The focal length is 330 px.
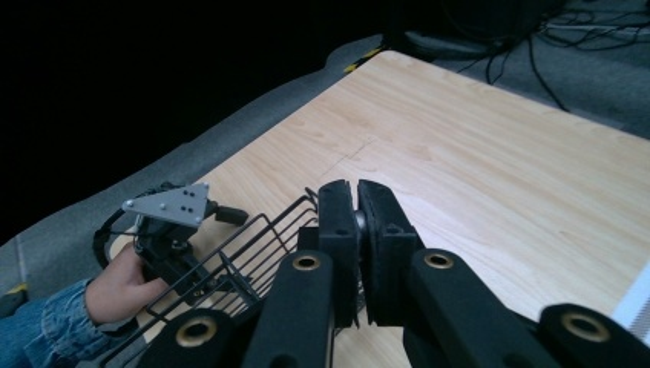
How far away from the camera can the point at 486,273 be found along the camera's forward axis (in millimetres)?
348

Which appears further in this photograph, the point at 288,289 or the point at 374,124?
the point at 374,124

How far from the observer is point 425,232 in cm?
39.2

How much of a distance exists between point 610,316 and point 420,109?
343 mm

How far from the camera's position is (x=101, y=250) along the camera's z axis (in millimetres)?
382

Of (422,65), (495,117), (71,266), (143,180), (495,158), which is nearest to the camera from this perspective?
(495,158)

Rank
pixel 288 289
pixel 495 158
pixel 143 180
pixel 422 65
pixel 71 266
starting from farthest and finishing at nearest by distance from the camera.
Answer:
pixel 143 180 > pixel 71 266 > pixel 422 65 > pixel 495 158 > pixel 288 289

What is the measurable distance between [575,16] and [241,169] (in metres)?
1.914

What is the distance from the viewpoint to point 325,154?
50.5cm

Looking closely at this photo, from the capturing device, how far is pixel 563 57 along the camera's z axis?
4.792ft

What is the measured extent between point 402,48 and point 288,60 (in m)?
0.585

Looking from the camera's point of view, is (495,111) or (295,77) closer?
(495,111)

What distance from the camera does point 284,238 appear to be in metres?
0.429

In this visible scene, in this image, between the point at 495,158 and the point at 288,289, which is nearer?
the point at 288,289

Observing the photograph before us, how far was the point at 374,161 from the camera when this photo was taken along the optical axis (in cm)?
47.5

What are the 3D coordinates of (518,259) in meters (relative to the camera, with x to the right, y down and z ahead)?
(0.205, 0.080, 0.350)

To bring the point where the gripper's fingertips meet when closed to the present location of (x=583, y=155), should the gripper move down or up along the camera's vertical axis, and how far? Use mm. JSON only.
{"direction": "up", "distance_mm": 42}

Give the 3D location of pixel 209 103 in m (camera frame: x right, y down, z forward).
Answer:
(-0.470, -0.328, 1.358)

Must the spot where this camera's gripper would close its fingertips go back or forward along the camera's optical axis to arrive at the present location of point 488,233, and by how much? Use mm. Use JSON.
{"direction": "forward", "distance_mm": 262}

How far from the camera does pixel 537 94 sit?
1359mm

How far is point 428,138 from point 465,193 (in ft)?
0.350

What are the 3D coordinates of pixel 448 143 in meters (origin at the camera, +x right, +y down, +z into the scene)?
(0.175, -0.057, 0.469)

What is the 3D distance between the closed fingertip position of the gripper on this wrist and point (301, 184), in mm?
368

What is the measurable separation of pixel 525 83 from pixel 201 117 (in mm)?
1372

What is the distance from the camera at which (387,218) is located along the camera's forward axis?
8.4cm

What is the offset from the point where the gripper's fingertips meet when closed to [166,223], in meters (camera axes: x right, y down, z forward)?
(-0.167, 0.033, 0.220)

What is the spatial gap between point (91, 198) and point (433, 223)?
5.213 feet
